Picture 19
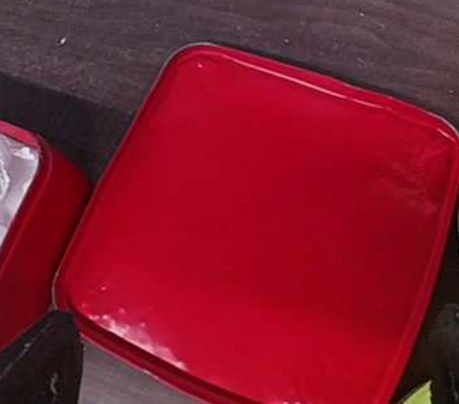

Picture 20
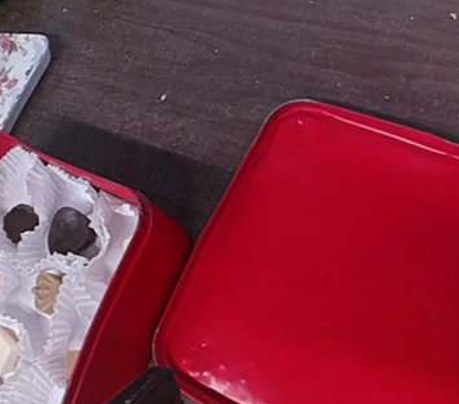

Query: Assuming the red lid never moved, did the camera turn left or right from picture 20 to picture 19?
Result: right
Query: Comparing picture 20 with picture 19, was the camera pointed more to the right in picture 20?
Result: no
